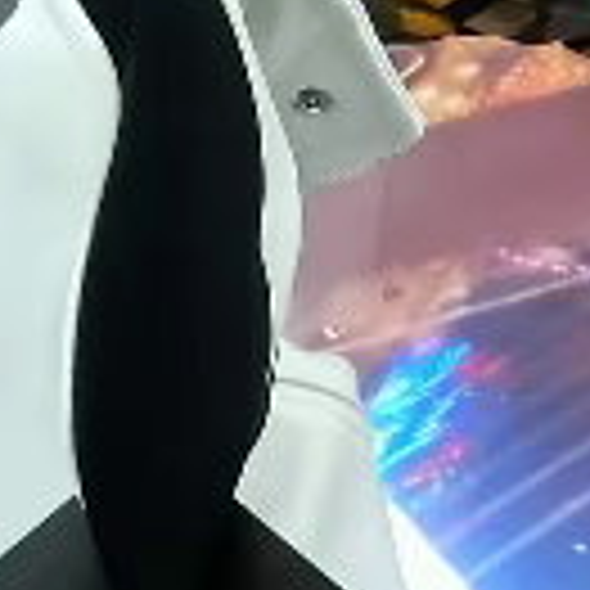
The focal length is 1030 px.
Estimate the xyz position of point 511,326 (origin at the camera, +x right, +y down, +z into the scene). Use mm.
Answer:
(99, 15, 500)

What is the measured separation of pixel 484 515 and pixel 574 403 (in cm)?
7.4

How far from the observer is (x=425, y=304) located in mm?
508

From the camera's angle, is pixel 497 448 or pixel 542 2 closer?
pixel 497 448

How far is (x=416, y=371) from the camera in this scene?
0.48 meters

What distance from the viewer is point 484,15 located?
0.65m

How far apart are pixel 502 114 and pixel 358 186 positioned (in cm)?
10.1

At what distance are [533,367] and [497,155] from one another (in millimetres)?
145

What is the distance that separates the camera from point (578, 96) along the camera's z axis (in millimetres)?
620

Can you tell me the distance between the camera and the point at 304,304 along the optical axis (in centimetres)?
50.6

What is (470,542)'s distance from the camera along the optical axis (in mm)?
421

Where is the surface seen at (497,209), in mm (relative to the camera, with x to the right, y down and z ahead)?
(102, -43, 554)

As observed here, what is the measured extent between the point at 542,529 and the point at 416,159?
0.748ft

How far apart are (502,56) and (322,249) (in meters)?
0.20

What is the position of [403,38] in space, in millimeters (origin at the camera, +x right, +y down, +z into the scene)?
(64, -155, 652)

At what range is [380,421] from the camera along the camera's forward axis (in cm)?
46.0

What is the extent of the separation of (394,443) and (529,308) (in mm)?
105

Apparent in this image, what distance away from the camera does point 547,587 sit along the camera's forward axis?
40.9 cm

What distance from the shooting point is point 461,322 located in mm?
502

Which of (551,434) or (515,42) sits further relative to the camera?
(515,42)
